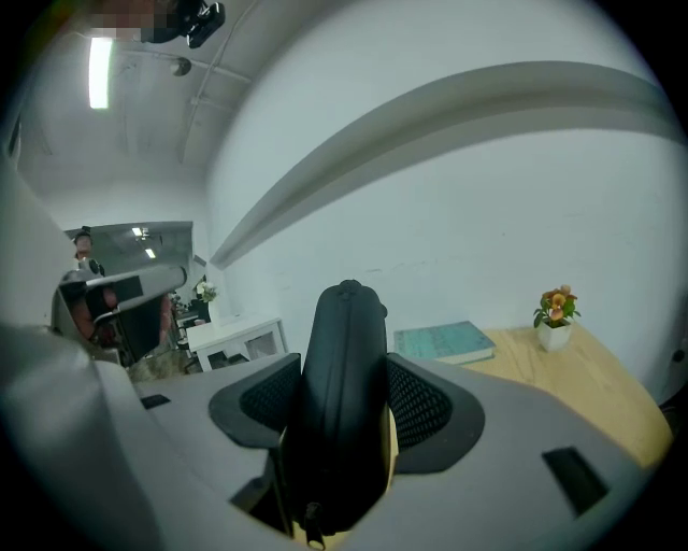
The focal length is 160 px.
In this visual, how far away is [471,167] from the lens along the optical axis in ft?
1.215

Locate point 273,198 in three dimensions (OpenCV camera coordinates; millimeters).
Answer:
(-402, -426, 841)

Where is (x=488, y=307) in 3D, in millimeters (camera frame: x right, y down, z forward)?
(445, 106, 396)

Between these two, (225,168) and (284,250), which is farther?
(225,168)

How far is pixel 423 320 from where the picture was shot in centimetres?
52.9

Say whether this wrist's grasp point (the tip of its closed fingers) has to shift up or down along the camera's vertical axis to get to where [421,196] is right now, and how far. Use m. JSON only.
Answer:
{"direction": "up", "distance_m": 0.307}

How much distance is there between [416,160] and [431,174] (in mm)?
77

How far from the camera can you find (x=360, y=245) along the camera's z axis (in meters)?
0.649

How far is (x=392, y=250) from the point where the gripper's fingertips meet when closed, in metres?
0.516

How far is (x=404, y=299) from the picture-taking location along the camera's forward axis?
22.17 inches

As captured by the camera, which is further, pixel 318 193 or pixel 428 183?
pixel 318 193

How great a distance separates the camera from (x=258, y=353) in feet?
5.351

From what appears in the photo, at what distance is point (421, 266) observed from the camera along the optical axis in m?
0.514

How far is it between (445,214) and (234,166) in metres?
1.560

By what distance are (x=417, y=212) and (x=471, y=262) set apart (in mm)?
234

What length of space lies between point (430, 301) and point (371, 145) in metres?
0.631

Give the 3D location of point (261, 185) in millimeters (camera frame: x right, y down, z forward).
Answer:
(-466, -495, 801)

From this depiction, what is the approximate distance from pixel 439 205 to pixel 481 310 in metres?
0.359

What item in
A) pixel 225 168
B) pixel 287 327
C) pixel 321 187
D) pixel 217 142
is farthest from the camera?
pixel 217 142

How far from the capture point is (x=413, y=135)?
452mm

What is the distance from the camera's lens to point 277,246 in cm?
102.5

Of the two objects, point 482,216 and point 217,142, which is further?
point 217,142

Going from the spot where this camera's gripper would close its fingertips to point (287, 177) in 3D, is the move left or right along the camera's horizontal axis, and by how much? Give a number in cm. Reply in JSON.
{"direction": "left", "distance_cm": 25.7}

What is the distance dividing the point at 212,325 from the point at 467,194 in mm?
1846

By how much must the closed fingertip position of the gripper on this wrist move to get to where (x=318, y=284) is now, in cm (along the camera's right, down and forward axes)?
(-12.2, 0.8, 72.0)

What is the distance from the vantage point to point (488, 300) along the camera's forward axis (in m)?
0.395

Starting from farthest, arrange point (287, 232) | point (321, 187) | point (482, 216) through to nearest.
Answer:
point (287, 232)
point (321, 187)
point (482, 216)
